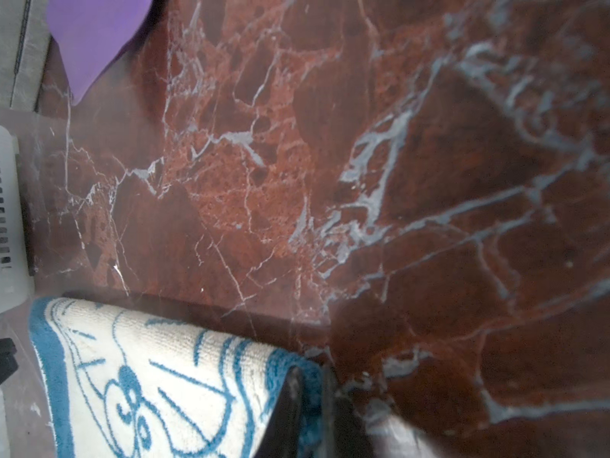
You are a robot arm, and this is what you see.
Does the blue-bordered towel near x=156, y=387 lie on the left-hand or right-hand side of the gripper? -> Left.
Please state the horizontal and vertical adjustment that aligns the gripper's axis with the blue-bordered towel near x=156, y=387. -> 9.1 centimeters to the left and 6.3 centimeters down.
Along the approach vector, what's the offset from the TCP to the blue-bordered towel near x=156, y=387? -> 3.9 centimeters.
